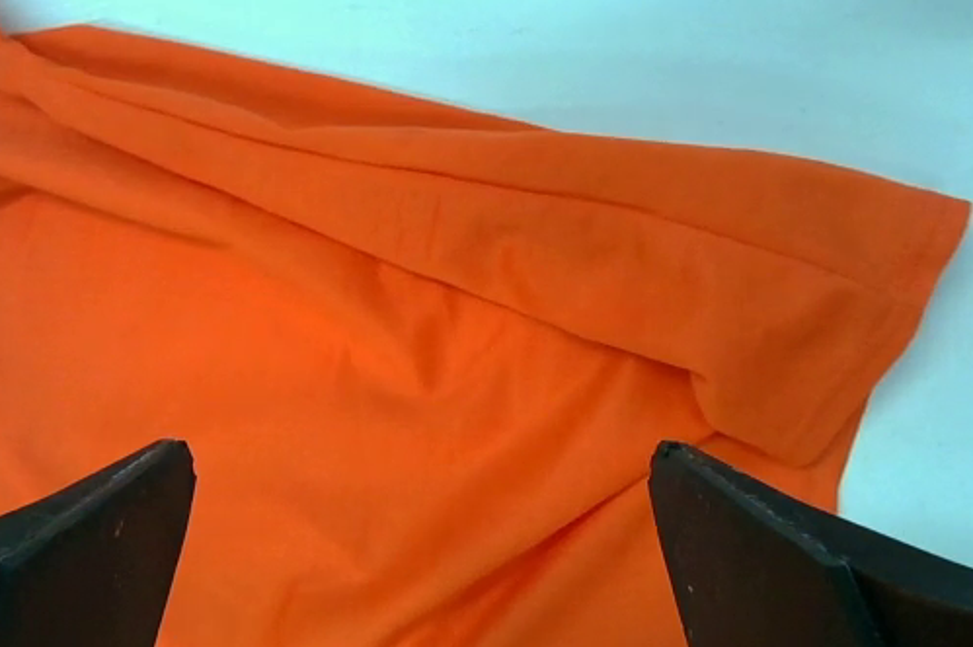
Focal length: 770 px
Operator: distance gripper fingertips→the orange cloth at x=420, y=324 in inches?
Robot: 6.2 inches
